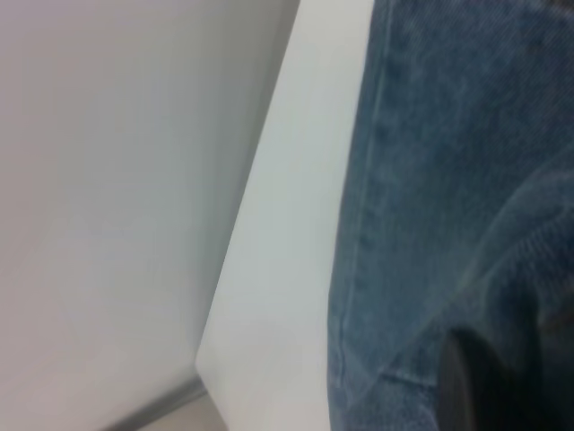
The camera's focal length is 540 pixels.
- Tell me how far into the scene the point at <545, 381> sits, measured from the camera. Reply in plain English.
- 11.5 cm.
- How much distance separates the camera from the point at <468, 388>? Reply in plain English.
- It's 9.7 cm away.
- Depth of the point at <485, 382> from the viewer? Reply in plain English.
- Maybe 9.8 cm.
- Tell me if the point at <537, 357> is nearer to the camera than 7 cm. (Y/N)
- N
- Estimate how far from the lens the point at <474, 355> is. Reply in plain English.
- It's 10.8 cm away.
- Is the point at <472, 342> less than 21 cm away from where the picture was taken? (Y/N)
- Y
- I'm wondering how far the point at <468, 388> is from the point at <474, 355>. Reply in plain English.
- 1.3 cm
